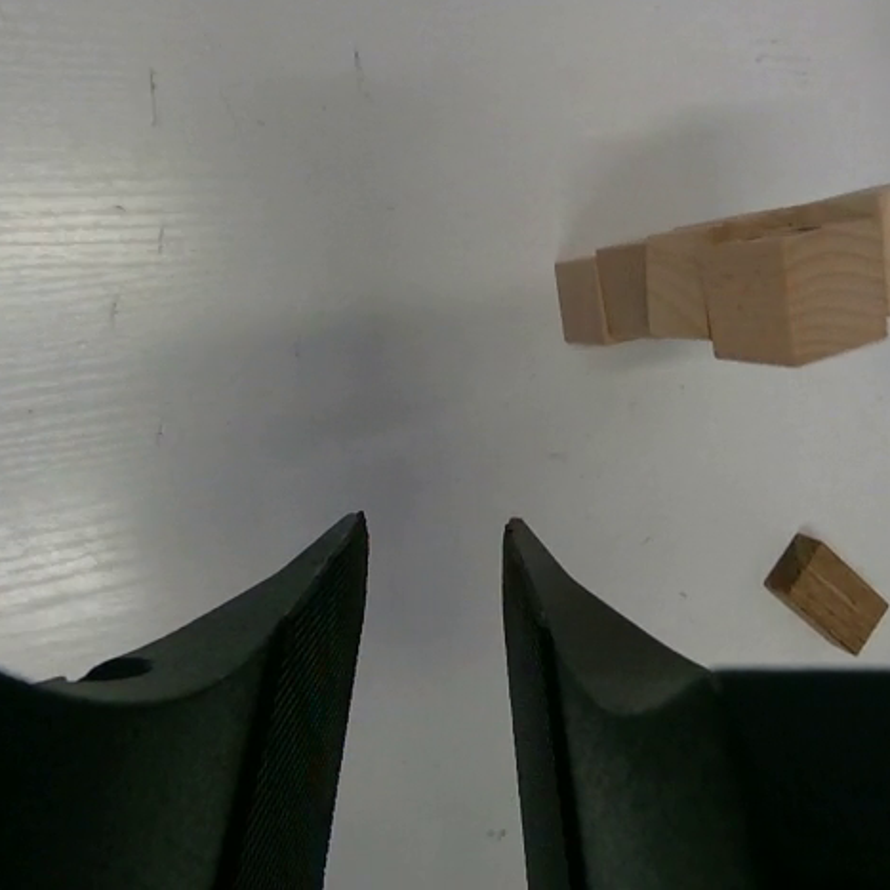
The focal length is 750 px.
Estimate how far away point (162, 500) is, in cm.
24.4
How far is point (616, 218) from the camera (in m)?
0.28
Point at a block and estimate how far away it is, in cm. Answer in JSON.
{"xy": [812, 580], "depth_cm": 32.7}
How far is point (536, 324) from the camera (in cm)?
27.8
